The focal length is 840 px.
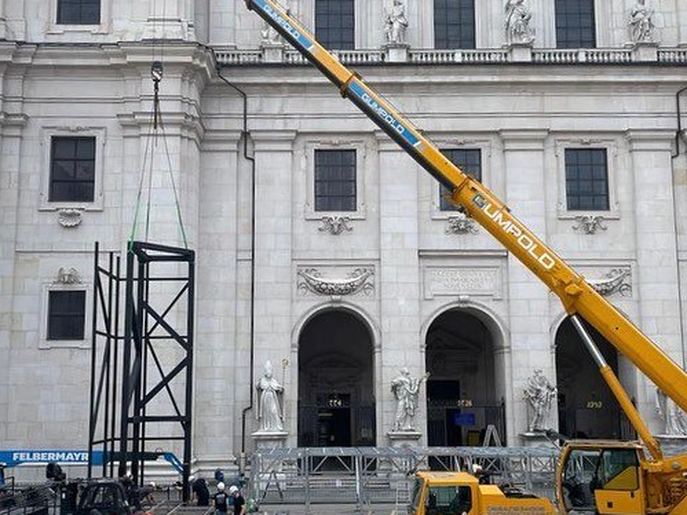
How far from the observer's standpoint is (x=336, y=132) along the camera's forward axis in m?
33.7

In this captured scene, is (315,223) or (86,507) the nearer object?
(86,507)

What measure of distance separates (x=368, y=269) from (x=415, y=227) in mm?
2433

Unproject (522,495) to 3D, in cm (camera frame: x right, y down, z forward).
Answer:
(373, 495, 1739)

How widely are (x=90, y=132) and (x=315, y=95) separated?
352 inches

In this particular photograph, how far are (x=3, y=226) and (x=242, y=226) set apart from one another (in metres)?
8.90

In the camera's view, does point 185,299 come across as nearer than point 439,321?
Yes

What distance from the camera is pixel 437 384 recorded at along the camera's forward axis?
37605mm

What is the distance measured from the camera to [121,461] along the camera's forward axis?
876 inches

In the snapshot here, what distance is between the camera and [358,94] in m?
22.0

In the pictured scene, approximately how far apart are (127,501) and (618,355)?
75.2 feet

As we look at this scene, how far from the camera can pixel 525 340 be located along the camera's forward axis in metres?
32.2

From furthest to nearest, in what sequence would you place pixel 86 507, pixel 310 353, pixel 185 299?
pixel 310 353
pixel 185 299
pixel 86 507

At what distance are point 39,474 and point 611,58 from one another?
2706 centimetres

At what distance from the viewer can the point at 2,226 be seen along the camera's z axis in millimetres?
30512

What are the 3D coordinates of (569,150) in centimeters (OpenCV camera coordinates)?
(908, -428, 3421)

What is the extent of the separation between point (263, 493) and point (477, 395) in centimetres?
1264

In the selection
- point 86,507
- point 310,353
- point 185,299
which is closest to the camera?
point 86,507

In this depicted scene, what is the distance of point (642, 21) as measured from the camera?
113ft

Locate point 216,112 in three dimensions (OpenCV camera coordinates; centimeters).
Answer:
(-507, -580, 3359)

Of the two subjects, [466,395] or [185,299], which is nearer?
[185,299]

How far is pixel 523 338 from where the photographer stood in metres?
32.2

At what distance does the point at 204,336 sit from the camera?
104ft
